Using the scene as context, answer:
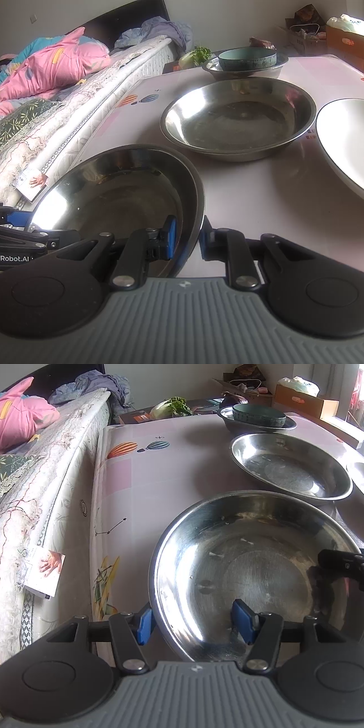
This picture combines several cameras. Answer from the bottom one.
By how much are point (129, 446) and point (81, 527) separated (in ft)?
0.677

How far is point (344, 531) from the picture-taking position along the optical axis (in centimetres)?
16.0

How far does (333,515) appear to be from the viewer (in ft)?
0.775

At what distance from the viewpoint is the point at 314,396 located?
689 mm

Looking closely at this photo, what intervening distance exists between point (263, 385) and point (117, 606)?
183.9 centimetres

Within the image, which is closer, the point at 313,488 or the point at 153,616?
the point at 153,616

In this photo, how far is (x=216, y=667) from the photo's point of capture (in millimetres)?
59

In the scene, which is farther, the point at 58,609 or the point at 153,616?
the point at 58,609

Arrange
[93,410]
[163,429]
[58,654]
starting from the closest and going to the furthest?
1. [58,654]
2. [163,429]
3. [93,410]

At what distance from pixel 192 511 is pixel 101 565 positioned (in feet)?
0.384

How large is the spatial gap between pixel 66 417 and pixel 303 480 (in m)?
0.725

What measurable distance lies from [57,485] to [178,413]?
0.427 meters

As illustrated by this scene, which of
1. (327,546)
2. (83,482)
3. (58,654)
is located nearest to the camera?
(58,654)

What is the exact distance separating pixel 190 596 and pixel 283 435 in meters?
0.331

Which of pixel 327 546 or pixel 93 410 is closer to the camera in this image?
pixel 327 546

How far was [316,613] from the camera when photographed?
0.151 metres

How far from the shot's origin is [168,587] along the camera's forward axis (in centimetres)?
15.9

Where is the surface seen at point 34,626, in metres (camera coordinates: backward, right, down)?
(-0.197, -0.187, 0.096)

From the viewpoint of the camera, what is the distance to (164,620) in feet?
0.426

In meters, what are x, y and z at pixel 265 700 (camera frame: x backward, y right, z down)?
(-0.042, 0.022, 0.043)

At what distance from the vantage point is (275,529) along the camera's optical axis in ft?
0.641

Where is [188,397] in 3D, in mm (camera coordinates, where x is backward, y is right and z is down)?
(-1507, 31, -1315)

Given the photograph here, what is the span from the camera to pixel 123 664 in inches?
2.41
